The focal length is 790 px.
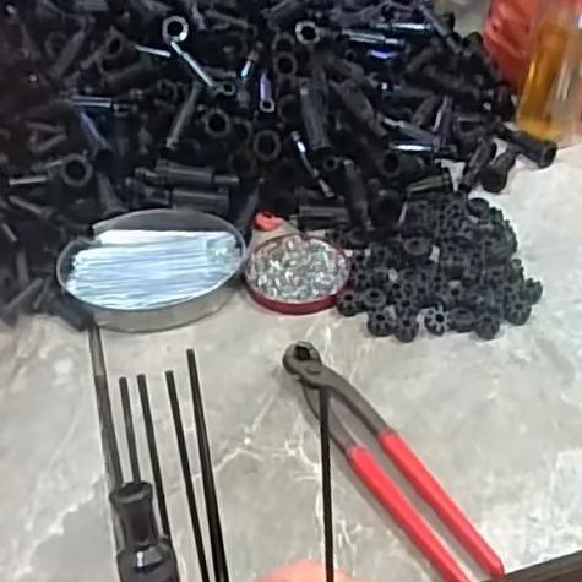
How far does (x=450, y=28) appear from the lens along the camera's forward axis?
2.707 ft

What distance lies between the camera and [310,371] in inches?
20.94

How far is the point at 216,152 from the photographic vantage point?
2.149 feet

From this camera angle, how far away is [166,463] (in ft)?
1.626

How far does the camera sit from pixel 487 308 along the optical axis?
1.893ft

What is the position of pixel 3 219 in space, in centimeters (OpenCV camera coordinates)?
(-22.1, -5.4, 62.7)

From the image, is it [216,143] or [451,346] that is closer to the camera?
[451,346]

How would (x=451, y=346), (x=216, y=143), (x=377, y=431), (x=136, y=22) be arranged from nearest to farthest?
(x=377, y=431), (x=451, y=346), (x=216, y=143), (x=136, y=22)

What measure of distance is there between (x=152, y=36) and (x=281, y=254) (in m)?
0.243

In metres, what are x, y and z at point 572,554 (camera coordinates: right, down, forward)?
(0.165, 0.155, 0.448)

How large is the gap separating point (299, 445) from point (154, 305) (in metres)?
0.156

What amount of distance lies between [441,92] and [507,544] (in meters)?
0.466

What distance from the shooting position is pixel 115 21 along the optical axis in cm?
72.1

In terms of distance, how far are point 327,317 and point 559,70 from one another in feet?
1.123

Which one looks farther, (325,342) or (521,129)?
(521,129)

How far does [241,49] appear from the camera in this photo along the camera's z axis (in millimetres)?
748

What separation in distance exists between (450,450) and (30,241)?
35.1 centimetres

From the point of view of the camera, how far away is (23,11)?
0.719 meters

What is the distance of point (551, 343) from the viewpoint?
56.9 cm

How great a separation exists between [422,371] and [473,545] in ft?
0.466

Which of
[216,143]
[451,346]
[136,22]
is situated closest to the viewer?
[451,346]

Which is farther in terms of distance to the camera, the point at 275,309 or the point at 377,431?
the point at 275,309

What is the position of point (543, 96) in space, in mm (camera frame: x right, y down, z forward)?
(241, -186, 742)
